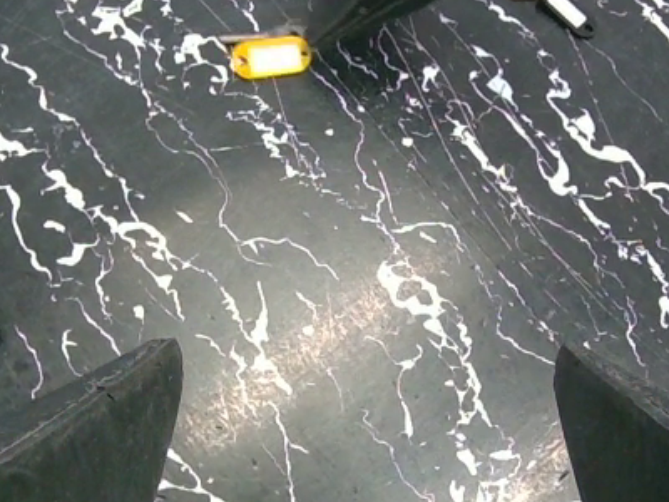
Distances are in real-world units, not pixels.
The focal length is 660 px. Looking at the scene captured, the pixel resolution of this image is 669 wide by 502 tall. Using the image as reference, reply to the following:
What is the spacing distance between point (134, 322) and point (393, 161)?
0.584ft

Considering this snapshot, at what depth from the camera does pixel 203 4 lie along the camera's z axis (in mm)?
433

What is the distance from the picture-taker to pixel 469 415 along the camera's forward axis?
353mm

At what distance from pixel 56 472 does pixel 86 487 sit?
0.011m

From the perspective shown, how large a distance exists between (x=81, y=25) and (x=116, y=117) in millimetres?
69

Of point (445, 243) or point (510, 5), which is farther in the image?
point (510, 5)

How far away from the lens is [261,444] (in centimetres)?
33.7

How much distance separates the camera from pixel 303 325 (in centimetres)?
36.2

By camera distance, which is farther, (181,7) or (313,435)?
(181,7)

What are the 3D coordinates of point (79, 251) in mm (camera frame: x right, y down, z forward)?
(-138, 1, 364)

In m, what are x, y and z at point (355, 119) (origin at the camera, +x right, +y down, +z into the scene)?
(0.014, -0.082, 0.413)

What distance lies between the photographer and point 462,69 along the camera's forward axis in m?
0.437

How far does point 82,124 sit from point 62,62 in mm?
45

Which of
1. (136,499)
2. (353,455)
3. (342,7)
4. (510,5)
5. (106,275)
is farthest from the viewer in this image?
(510,5)

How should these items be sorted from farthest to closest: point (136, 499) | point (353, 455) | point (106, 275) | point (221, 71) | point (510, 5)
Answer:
point (510, 5)
point (221, 71)
point (106, 275)
point (353, 455)
point (136, 499)

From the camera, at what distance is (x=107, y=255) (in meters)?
0.365

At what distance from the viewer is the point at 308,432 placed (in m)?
0.341

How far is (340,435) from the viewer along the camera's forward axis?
1.123ft

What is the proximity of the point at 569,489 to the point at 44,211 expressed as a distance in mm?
326

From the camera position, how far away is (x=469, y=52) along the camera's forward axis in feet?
1.453

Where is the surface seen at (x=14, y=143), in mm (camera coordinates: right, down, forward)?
(-181, -61, 384)

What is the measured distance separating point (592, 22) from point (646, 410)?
0.434 meters

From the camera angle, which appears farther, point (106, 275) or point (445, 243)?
point (445, 243)
